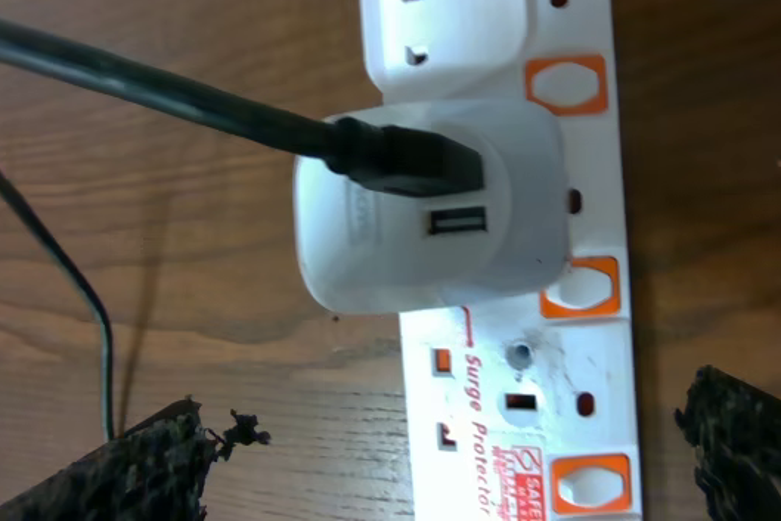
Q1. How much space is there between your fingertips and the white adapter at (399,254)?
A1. Approx. 3.8 centimeters

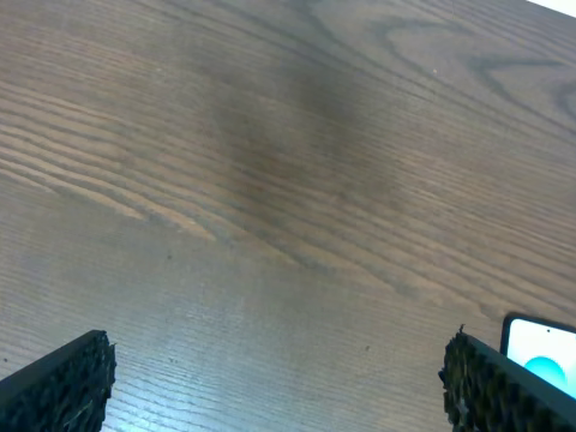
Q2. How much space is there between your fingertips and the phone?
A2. Approx. 34.5 centimeters

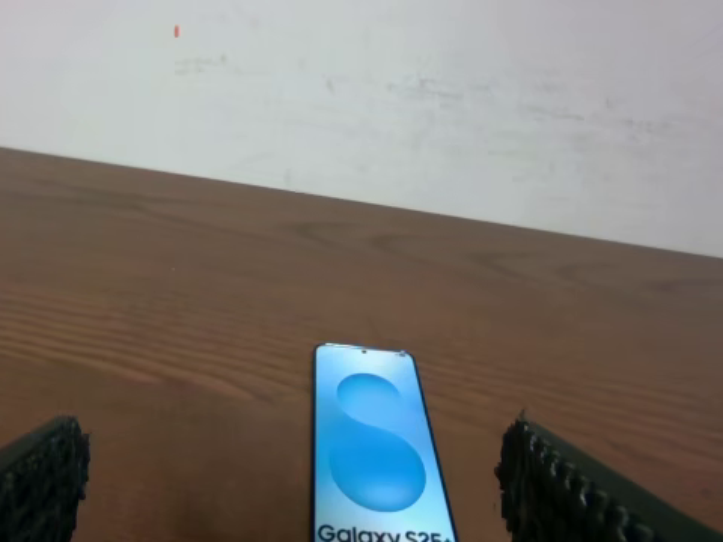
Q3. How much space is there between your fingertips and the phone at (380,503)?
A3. Approx. 19.2 centimeters

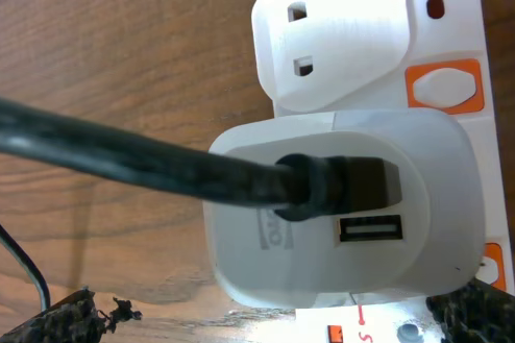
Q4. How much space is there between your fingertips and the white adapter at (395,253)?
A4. Approx. 4.3 centimeters

